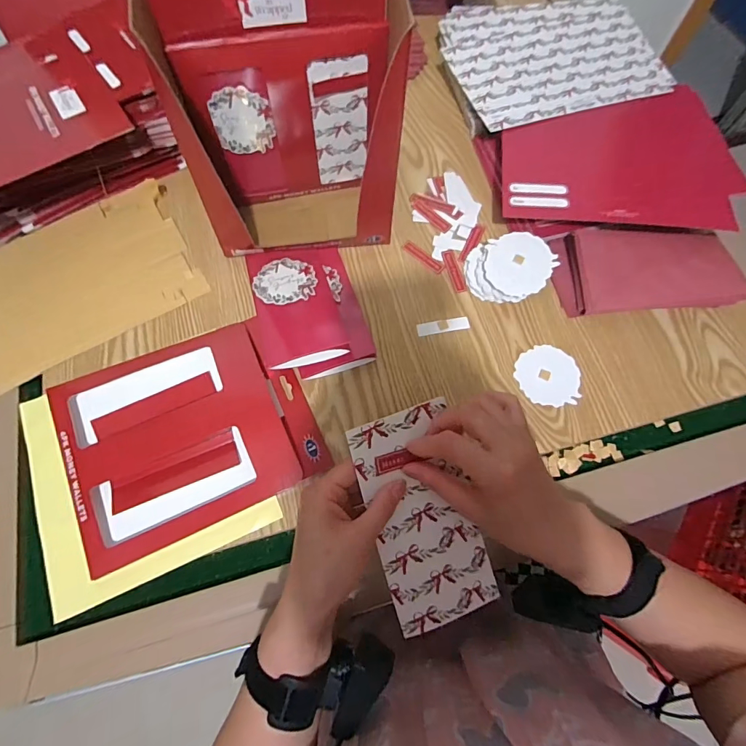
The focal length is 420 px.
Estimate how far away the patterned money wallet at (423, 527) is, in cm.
32.3
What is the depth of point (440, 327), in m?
0.473
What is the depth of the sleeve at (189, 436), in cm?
41.6
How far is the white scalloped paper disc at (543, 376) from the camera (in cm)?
45.4
